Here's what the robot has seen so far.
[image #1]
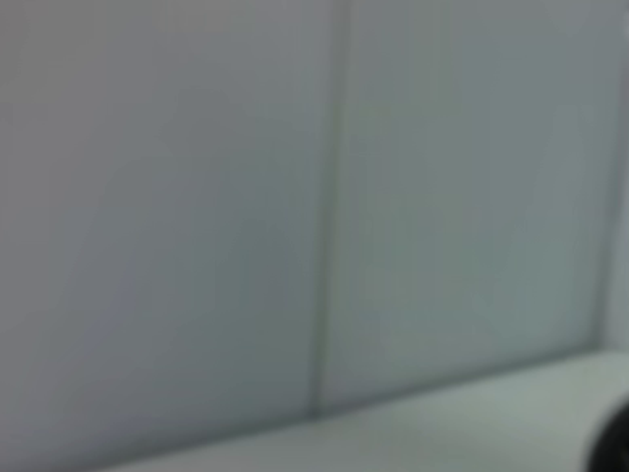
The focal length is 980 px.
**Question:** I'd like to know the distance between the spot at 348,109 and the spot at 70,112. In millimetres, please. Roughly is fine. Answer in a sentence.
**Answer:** Between the spot at 348,109 and the spot at 70,112, the distance is 201 millimeters.

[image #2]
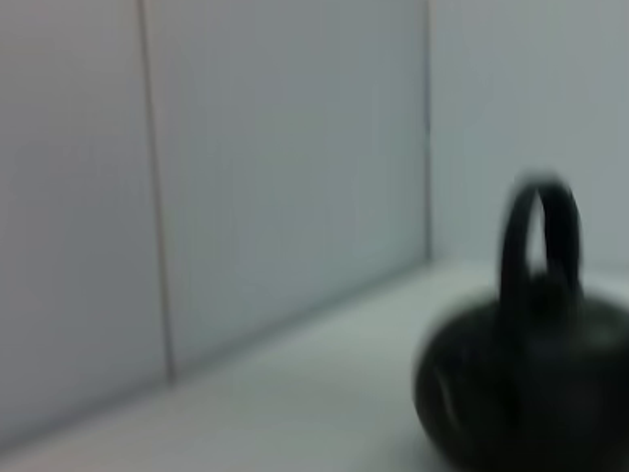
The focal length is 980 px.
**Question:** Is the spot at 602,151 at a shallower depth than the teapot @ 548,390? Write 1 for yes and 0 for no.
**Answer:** 0

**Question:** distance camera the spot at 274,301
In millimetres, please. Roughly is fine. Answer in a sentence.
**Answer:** Looking through the camera, the spot at 274,301 is about 788 millimeters away.

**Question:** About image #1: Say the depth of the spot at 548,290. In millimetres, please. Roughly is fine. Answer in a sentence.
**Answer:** The depth of the spot at 548,290 is 853 millimeters.

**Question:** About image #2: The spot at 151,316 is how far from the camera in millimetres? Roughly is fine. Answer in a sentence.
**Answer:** From where the picture was taken, the spot at 151,316 is about 669 millimeters away.

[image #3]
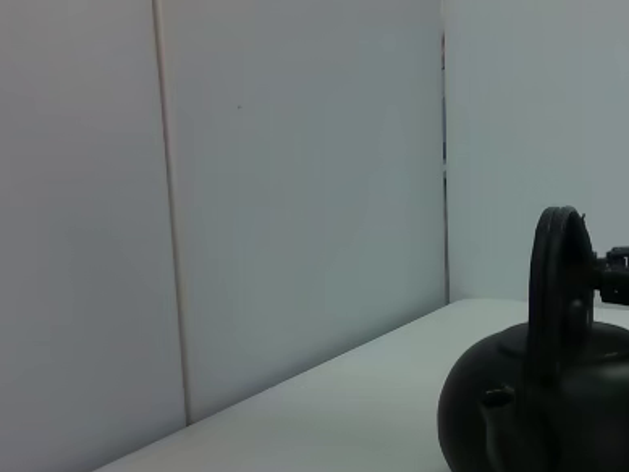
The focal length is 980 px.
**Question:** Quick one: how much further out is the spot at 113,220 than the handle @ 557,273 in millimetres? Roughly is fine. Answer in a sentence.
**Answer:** Taking the handle @ 557,273 as the reference, the spot at 113,220 is farther away by 156 millimeters.

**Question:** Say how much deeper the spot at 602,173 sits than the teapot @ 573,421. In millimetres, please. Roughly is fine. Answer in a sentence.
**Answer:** From the viewpoint, the spot at 602,173 is farther than the teapot @ 573,421 by approximately 472 millimeters.

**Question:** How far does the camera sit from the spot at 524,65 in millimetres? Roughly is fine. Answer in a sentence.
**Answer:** The estimated depth of the spot at 524,65 from the camera is 933 millimeters.

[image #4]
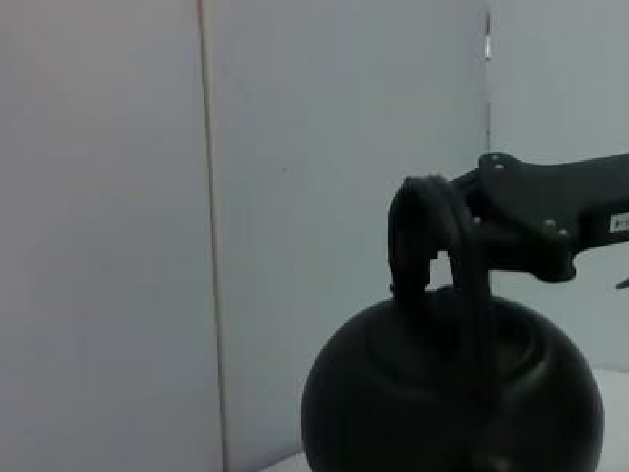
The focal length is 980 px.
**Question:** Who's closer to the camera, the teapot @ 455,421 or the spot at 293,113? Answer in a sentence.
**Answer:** In the comparison between the teapot @ 455,421 and the spot at 293,113, the closer to the camera is the teapot @ 455,421.

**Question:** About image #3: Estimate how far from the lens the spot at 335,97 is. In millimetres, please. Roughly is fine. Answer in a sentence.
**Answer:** The range from the camera to the spot at 335,97 is 813 millimeters.

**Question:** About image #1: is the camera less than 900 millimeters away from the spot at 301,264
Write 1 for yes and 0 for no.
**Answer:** 1

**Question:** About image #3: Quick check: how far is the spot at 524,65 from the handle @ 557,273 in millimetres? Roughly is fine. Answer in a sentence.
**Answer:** The distance from the spot at 524,65 to the handle @ 557,273 is 513 millimeters.

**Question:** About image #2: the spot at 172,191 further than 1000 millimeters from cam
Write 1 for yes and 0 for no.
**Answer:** 0

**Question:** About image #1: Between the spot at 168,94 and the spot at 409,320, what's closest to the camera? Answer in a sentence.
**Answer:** Between the spot at 168,94 and the spot at 409,320, the one that comes first in depth is the spot at 168,94.

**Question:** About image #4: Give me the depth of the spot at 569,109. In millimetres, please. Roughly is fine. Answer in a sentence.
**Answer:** In camera coordinates, the spot at 569,109 has a depth of 929 millimeters.

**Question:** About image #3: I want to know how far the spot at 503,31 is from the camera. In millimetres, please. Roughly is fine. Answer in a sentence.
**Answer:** The distance from the camera to the spot at 503,31 comes out to 938 millimeters.

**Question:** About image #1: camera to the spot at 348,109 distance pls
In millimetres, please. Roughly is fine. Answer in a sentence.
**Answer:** From where the picture was taken, the spot at 348,109 is about 630 millimeters away.

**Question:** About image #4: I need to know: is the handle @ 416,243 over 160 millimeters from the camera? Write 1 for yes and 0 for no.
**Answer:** 1

